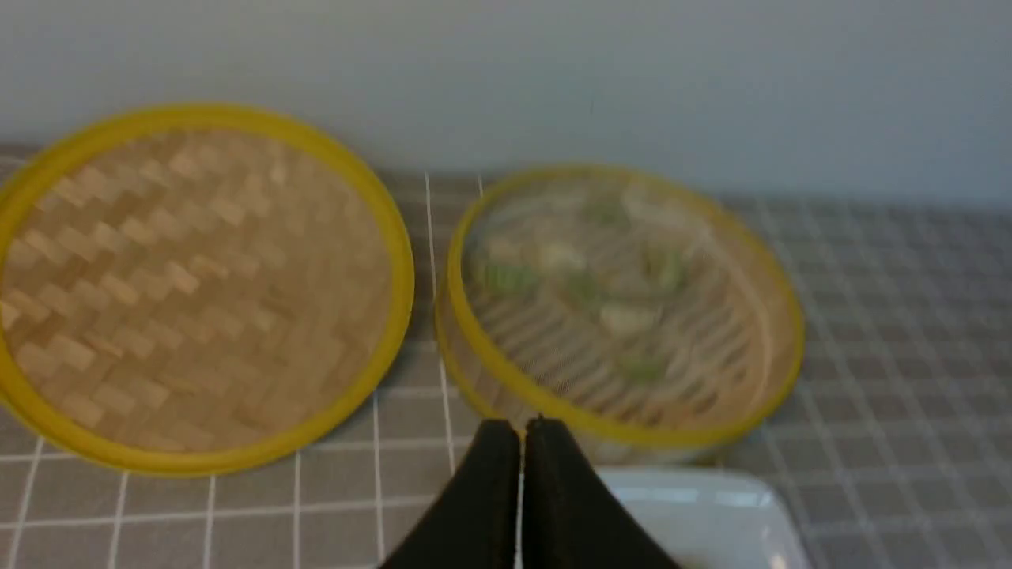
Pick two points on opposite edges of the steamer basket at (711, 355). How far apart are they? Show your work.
True size ≈ 25.0 cm
Edge pixels: (449, 246), (793, 387)
Size in pixels = sqrt((793 - 449)^2 + (387 - 246)^2) = 372 px
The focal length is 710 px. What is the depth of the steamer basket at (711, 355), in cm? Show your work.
Distance from the camera = focal length * true size / size in pixels = 710 * 25.0 / 372 = 47.7 cm
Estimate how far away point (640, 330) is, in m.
0.518
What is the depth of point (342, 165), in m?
0.500
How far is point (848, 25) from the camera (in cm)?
56.6
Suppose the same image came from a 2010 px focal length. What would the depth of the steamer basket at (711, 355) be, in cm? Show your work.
Distance from the camera = focal length * true size / size in pixels = 2010 * 25.0 / 372 = 135.1 cm
